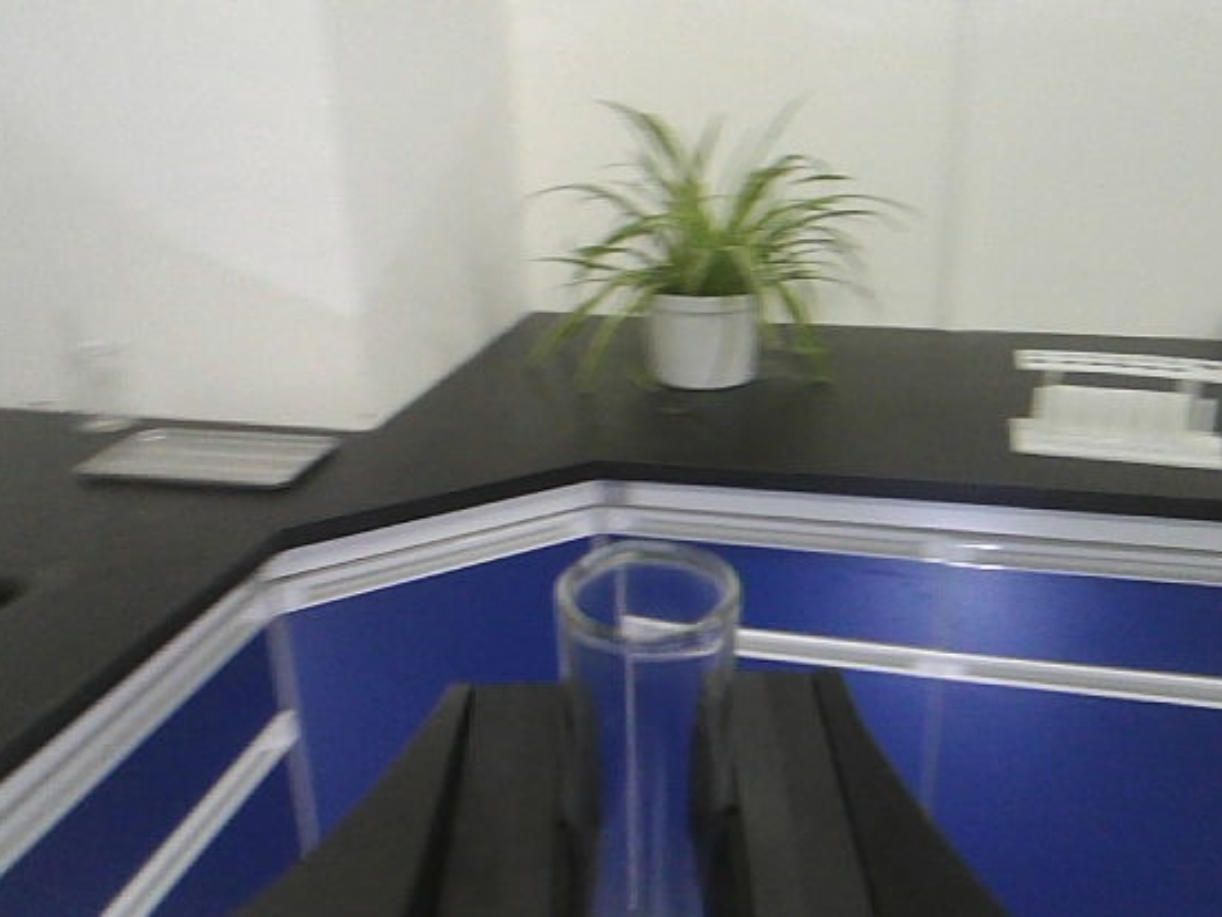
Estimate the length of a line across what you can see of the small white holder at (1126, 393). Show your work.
Physical size ≈ 11.6 cm
Opposite edges: (1121, 459), (1129, 355)
Size in the image = √((1129 − 1121)² + (459 − 355)²) = 104 px
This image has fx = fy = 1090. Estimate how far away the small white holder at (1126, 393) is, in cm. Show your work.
Depth = focal length × physical size ÷ size in the image = 1090 × 11.6 ÷ 104 = 121.6 cm
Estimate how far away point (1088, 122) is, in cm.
166.7
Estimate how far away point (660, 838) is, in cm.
10.4
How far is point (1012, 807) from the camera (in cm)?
129.3
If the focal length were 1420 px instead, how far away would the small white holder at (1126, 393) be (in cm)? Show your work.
Depth = focal length × physical size ÷ size in the image = 1420 × 11.6 ÷ 104 = 158.4 cm
